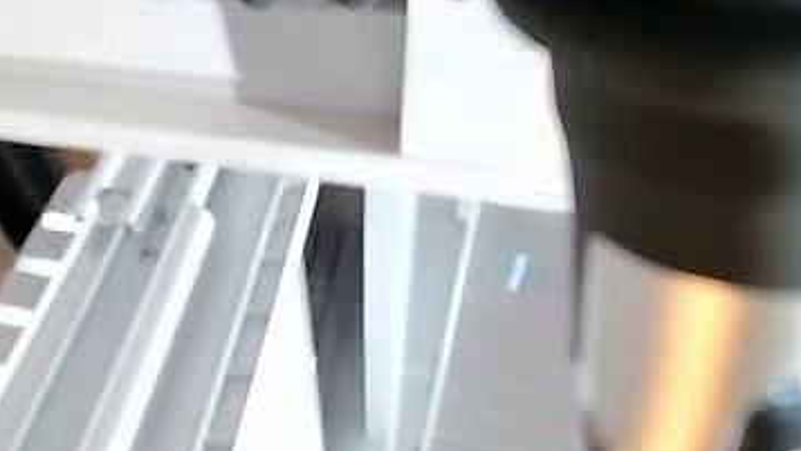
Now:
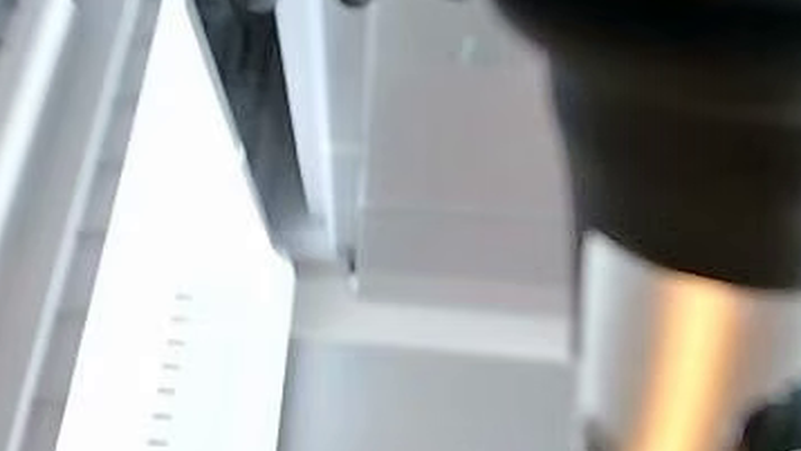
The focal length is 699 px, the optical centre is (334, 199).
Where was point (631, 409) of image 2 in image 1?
on the gripper
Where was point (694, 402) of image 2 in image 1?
on the gripper
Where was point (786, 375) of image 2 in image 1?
on the gripper
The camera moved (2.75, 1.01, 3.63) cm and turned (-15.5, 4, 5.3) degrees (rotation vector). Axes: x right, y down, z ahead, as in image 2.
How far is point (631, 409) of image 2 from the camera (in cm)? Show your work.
In image 1: it moves with the camera, so can't triangulate
Depth ≈ 7.7 cm
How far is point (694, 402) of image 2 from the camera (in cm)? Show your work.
In image 1: it moves with the camera, so can't triangulate
Depth ≈ 7.2 cm
